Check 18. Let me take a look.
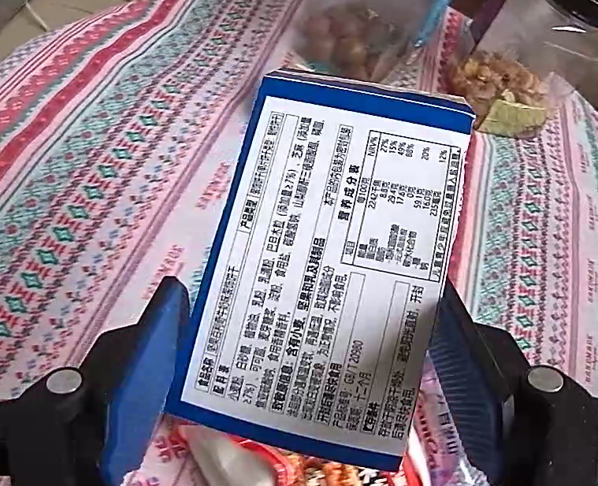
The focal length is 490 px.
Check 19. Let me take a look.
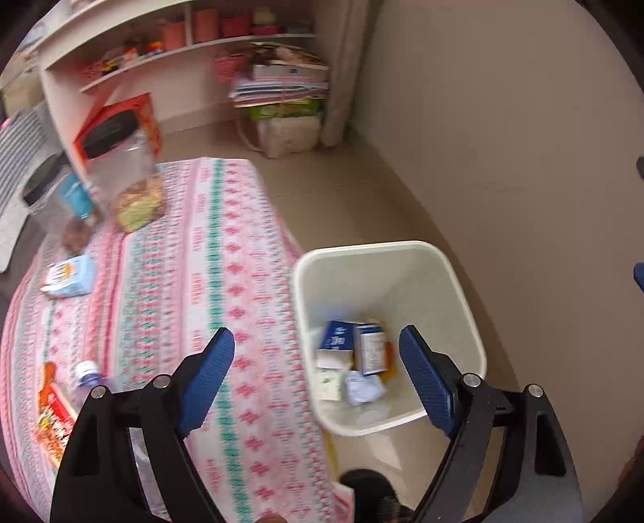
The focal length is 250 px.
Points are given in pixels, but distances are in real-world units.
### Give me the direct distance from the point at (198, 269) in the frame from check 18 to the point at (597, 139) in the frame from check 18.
46 centimetres

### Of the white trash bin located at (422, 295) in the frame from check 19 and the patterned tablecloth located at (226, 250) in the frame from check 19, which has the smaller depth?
The patterned tablecloth

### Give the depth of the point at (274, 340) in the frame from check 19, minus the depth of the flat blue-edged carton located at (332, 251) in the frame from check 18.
14 centimetres

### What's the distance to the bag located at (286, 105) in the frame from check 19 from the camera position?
69 centimetres

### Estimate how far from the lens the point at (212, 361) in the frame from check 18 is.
11 centimetres

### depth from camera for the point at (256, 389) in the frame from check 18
11 centimetres

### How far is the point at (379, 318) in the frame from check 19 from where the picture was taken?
50 centimetres

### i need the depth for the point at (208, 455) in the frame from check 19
17 centimetres

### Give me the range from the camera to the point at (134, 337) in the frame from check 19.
23 centimetres

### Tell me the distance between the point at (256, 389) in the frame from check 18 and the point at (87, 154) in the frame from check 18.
26 centimetres

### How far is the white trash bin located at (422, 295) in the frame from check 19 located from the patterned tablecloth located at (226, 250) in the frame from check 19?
30 centimetres

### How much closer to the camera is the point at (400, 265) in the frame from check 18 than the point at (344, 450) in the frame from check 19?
28 centimetres

